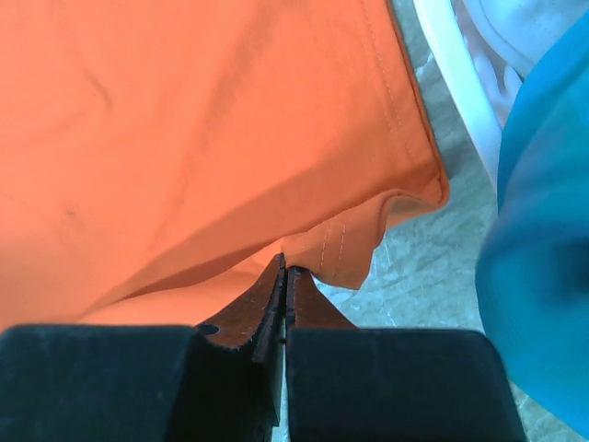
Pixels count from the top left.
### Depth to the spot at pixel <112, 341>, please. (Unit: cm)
3.3 cm

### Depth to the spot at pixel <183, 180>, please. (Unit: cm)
25.8 cm

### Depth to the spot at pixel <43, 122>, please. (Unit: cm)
27.2 cm

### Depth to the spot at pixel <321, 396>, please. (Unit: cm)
3.0 cm

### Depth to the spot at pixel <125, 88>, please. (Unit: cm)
24.6 cm

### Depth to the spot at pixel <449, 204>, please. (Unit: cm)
21.9 cm

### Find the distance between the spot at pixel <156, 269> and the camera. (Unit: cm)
29.3 cm

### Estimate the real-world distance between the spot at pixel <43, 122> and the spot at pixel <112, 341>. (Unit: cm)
31.0 cm

